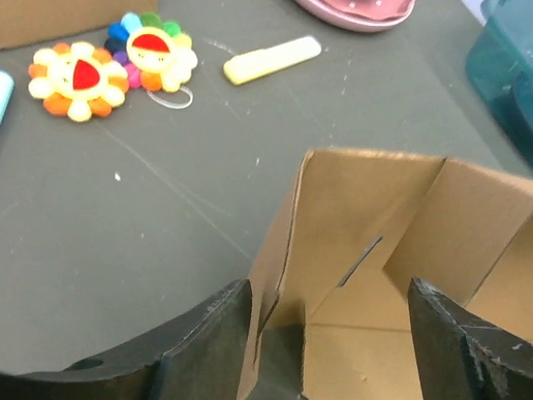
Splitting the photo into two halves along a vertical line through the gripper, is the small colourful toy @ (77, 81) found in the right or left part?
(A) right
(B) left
(B)

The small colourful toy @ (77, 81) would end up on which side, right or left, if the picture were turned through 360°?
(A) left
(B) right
(A)

